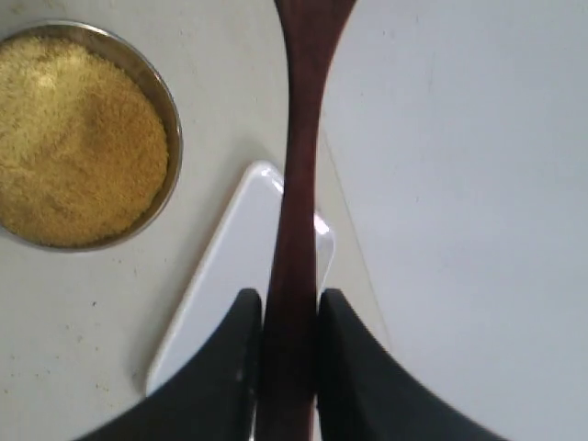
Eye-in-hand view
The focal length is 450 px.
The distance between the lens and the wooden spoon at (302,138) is 10.8 cm.
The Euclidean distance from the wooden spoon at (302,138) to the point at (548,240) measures 47.3 cm.
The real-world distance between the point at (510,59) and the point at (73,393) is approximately 46.0 cm.
